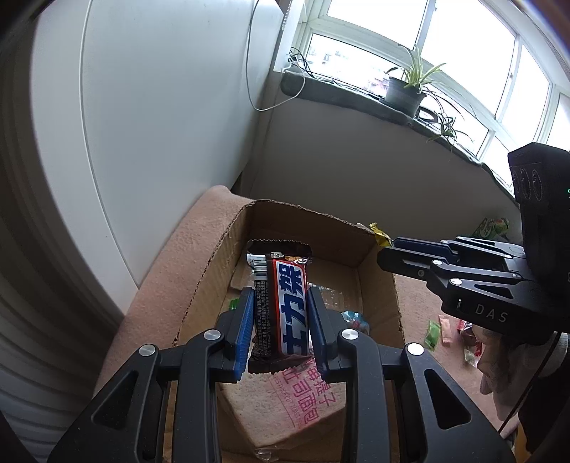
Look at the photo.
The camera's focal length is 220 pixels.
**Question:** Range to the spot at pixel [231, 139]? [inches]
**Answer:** 16.8 inches

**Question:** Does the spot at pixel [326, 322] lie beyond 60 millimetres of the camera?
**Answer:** Yes

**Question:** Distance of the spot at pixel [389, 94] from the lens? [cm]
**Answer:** 57.9 centimetres

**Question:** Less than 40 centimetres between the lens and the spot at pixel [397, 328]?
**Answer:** Yes

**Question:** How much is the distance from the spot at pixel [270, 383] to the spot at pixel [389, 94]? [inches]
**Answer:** 33.2 inches

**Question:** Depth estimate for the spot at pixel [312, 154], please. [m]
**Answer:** 0.678 metres

